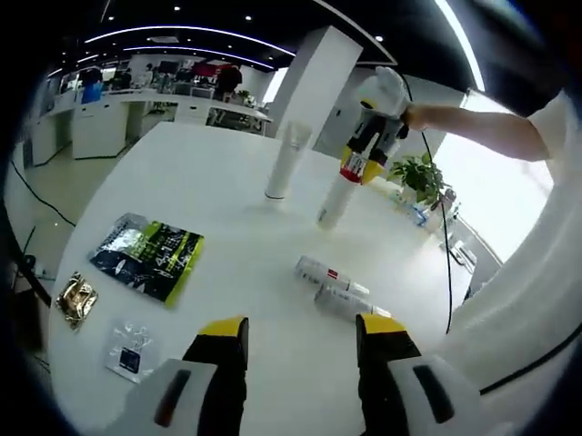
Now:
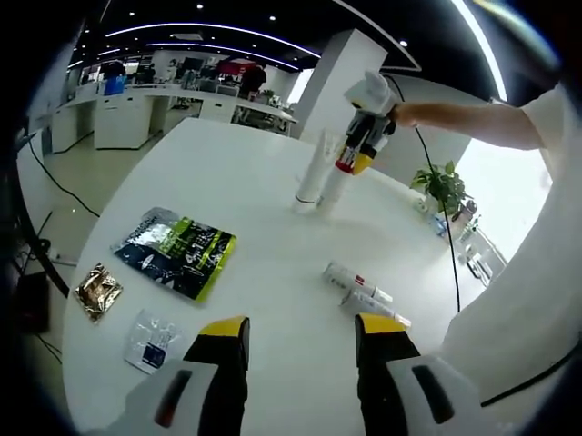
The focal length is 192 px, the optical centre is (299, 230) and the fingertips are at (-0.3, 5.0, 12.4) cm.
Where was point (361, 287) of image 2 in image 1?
[334, 281]
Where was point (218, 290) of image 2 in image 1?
[188, 291]
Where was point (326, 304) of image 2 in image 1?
[298, 300]
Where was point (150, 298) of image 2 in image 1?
[123, 303]
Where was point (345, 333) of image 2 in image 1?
[320, 328]
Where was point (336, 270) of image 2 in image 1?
[308, 264]
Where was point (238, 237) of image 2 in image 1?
[206, 237]
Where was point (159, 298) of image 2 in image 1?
[132, 302]
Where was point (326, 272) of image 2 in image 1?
[297, 267]
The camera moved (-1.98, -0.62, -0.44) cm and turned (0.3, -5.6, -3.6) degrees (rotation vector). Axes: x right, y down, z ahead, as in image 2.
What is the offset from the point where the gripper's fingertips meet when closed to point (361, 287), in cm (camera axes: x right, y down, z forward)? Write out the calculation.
Same point in image 1: (334, 281)
Lens distortion: too large to triangulate
Estimated depth ≈ 26.4 cm
Right of the camera ≈ 9.1 cm
Down from the camera ≈ 8.4 cm
From the fingertips = (right, down, depth) - fingertips = (9.1, 8.4, 26.4) - (-0.3, 5.0, 12.4) = (9.4, 3.4, 14.0) cm
Between the fingers? no
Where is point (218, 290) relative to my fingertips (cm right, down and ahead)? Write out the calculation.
Same point in image 1: (188, 291)
Lens distortion: too large to triangulate
Estimated depth ≈ 20.6 cm
Right of the camera ≈ -9.6 cm
Down from the camera ≈ 7.1 cm
From the fingertips = (right, down, depth) - fingertips = (-9.6, 7.1, 20.6) - (-0.3, 5.0, 12.4) = (-9.3, 2.1, 8.2) cm
Between the fingers? no
